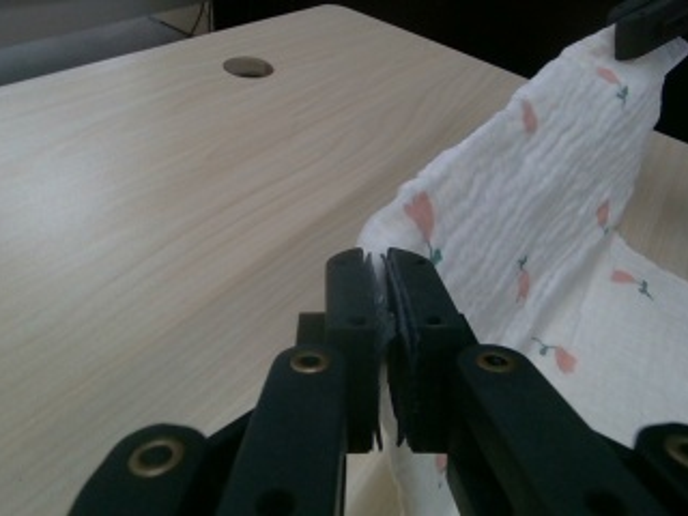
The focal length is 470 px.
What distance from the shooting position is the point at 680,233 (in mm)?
367

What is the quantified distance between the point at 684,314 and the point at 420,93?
30.3 cm

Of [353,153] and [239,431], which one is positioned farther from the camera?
[353,153]

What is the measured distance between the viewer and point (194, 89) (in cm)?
40.7

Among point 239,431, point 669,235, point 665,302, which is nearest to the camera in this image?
point 239,431

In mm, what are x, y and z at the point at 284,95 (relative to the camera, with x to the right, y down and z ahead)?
(-54, -149, 425)

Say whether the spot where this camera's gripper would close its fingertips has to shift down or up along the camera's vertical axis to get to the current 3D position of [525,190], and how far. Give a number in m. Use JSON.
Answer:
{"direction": "up", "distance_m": 0.037}

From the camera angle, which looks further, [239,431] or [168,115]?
[168,115]

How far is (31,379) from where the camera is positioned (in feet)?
0.662

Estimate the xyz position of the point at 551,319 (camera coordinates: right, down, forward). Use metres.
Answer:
(0.119, 0.035, 0.271)

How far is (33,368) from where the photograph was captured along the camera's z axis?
0.206 metres

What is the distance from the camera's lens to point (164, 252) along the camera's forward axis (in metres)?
0.267

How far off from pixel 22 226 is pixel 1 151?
0.082m

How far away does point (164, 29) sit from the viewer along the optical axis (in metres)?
1.887

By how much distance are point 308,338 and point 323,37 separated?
0.526 metres

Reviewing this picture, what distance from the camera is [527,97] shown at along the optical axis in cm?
21.3

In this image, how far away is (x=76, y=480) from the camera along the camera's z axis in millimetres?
177

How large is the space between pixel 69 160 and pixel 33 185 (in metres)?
0.033

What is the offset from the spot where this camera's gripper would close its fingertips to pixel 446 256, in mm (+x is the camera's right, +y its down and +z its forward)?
(31, -8, 59)

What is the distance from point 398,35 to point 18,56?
137.9 centimetres

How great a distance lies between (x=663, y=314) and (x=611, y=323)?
0.042m

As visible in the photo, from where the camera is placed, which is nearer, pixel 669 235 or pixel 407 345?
pixel 407 345

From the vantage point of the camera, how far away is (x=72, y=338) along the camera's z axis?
0.719 ft

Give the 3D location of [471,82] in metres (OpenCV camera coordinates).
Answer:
(0.140, -0.192, 0.514)

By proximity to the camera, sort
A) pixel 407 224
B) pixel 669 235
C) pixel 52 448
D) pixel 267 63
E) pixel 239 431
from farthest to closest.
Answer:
pixel 267 63, pixel 669 235, pixel 52 448, pixel 407 224, pixel 239 431

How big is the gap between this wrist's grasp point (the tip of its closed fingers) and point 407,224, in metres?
0.052

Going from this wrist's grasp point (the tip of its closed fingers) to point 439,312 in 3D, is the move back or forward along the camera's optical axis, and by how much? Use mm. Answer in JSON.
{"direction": "back", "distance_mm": 31}
